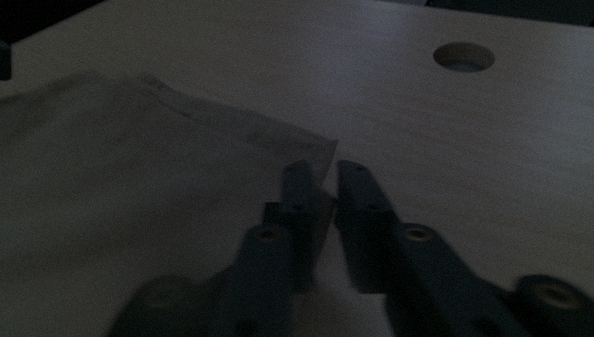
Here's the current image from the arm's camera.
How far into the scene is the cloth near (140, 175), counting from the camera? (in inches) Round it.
roughly 9 inches
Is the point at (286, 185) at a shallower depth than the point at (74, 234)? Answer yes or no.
yes
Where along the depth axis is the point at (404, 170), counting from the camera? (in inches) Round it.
roughly 8 inches
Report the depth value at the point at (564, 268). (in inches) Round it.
roughly 6 inches
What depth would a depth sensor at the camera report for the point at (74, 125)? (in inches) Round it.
roughly 11 inches
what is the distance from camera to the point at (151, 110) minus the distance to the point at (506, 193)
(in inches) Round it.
roughly 4 inches
